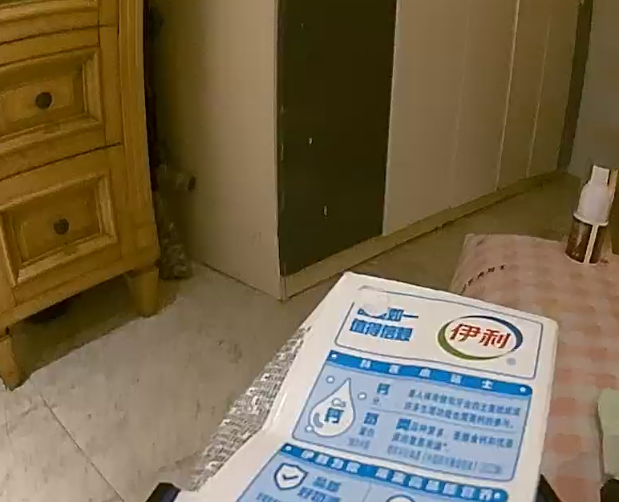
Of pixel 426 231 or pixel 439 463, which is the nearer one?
pixel 439 463

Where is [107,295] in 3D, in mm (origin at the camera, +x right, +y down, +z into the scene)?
(-534, 95, 1228)

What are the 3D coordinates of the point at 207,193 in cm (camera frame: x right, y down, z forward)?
(-25.6, -15.1, 123.0)

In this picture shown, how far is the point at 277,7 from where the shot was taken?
2.966ft

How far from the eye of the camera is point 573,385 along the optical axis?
0.796 feet

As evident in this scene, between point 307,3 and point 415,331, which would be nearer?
point 415,331

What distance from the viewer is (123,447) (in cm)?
74.7

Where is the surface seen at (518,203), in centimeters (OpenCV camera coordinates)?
(86.5, -22.9, 195.4)

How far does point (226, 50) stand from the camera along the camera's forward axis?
103.2 cm

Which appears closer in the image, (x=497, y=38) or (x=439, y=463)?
(x=439, y=463)

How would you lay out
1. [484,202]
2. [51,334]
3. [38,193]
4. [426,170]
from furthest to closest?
[484,202]
[426,170]
[51,334]
[38,193]

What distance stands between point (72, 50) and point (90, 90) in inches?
3.60

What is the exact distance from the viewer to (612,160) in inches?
93.56

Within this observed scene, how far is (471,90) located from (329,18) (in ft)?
2.322

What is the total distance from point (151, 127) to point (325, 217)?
0.520 metres

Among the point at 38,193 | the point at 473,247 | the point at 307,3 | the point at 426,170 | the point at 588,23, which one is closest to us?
the point at 473,247

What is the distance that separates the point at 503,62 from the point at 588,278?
1.513 metres

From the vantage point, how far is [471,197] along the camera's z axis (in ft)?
5.730

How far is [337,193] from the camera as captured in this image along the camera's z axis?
1.207 m

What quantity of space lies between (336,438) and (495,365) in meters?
0.040

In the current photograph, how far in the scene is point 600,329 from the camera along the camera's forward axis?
0.298m

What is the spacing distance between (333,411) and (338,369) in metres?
0.012

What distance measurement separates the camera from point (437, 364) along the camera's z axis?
0.106m
